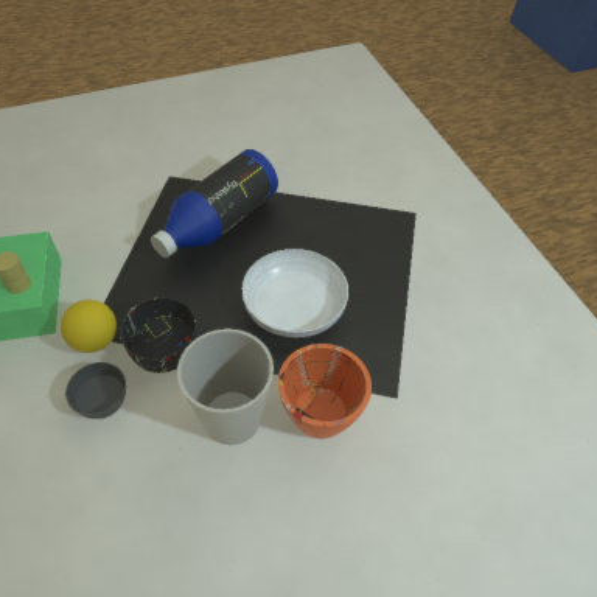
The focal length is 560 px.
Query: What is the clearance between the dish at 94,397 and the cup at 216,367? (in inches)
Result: 2.9 in
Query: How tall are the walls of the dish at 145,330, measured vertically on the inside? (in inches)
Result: 1.2 in
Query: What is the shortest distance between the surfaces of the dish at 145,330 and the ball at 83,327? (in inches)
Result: 0.3 in
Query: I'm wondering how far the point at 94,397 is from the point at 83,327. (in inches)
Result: 2.8 in
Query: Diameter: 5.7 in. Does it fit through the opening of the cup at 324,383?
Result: no
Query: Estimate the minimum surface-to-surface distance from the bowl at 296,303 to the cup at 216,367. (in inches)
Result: 2.4 in
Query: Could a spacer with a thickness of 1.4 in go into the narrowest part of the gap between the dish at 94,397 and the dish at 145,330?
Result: no
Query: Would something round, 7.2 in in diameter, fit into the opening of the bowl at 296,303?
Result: no
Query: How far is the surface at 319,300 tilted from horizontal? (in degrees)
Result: 0°
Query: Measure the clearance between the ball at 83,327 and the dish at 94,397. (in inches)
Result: 0.6 in
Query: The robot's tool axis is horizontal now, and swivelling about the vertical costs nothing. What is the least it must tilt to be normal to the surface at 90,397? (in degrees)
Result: 90°
